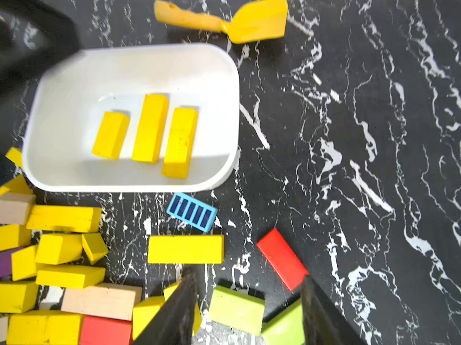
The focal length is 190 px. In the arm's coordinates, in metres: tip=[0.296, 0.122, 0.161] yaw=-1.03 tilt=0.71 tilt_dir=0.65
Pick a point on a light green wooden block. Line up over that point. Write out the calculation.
Light green wooden block: pixel (236, 308)
Where the gripper would land: (260, 251)
Gap right in the image ≈ -0.027 m
Gap up in the image ≈ -0.056 m
Image right, in the arm's axes = (cos(yaw), sin(yaw)) = (cos(-1.03), sin(-1.03)) = (0.515, -0.857)
Image up, in the arm's axes = (-sin(yaw), cos(yaw)) = (0.857, 0.515)
Move = gap right * image right + gap up * image up = -0.027 * (0.515, -0.857) + (-0.056) * (0.857, 0.515) = (-0.062, -0.006) m
Target = tip + move = (0.296, 0.122) + (-0.062, -0.006) = (0.234, 0.116) m
Distance to move = sqrt((-0.062)^2 + (-0.006)^2) = 0.062 m
Already lined up (within 0.02 m)? 0.062 >= 0.02, so no
